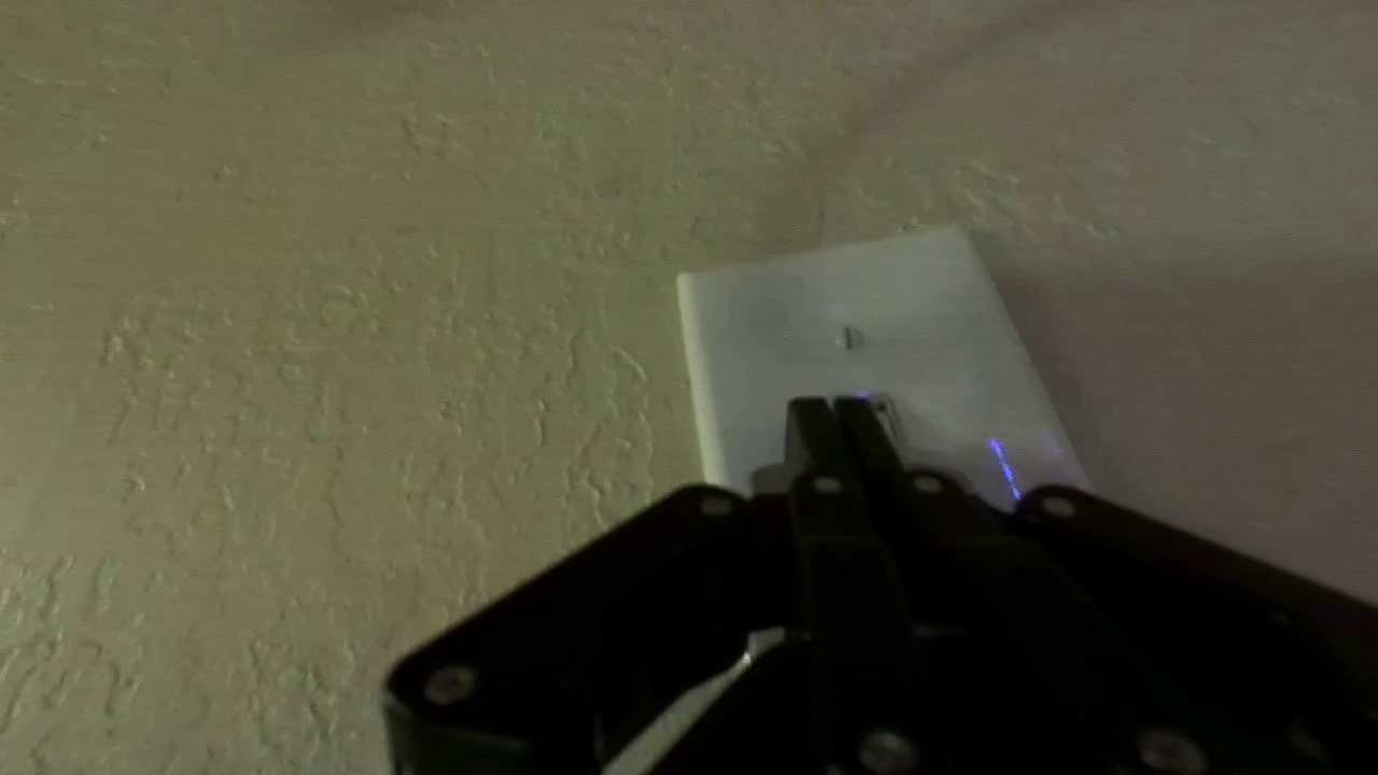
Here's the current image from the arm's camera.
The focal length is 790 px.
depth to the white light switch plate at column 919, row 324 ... 19.8 cm
